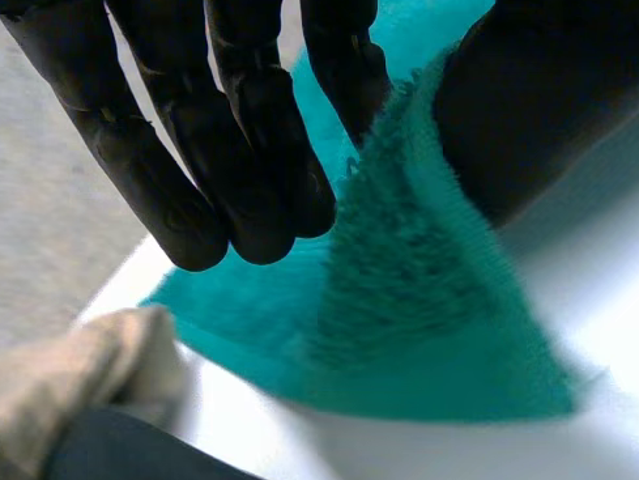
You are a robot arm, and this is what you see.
1. From the camera's viewpoint, is the point at <96, 353> closer in than the beige garment at pixel <32, 398>? Return a boolean.
False
2. What distance is the point at <114, 255> from the camera at? A rough figure will do. Tell me briefly.
It's roughly 566 millimeters from the lens.
3. What's the camera's distance to the point at <25, 357>? A rough figure will do. Tell me briefly.
It's 213 millimeters away.
4. Give me the depth of the point at <541, 421>. A rough figure will do. Tell me briefly.
Depth: 157 millimeters.
5. So how far away from us is the point at <85, 198> in this picture? A rough figure will do. Tell me briefly.
It's roughly 543 millimeters from the lens.
